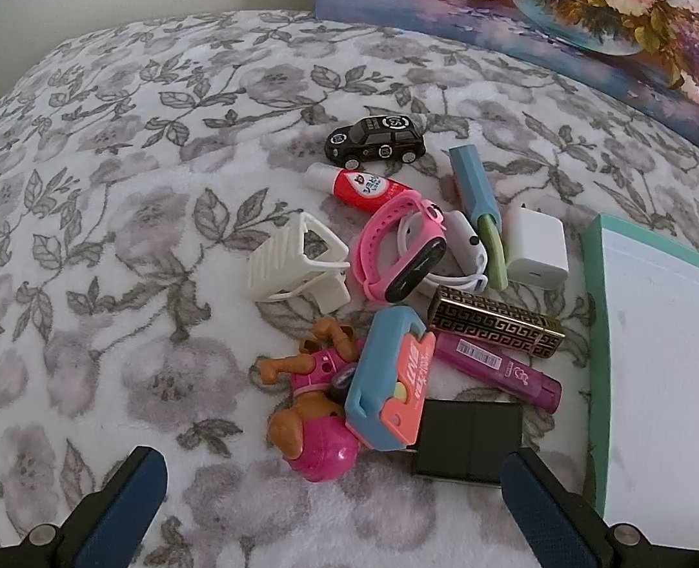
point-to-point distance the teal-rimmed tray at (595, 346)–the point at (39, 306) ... 38.0 cm
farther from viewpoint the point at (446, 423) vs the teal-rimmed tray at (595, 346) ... The teal-rimmed tray at (595, 346)
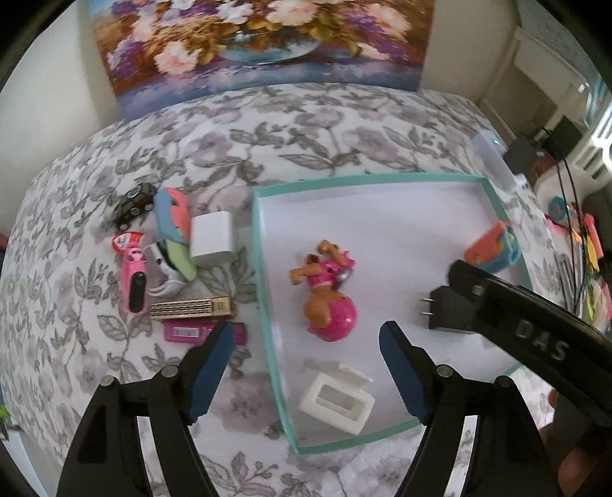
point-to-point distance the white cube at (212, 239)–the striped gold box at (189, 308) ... 6.3 cm
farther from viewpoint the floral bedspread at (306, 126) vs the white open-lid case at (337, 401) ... The floral bedspread
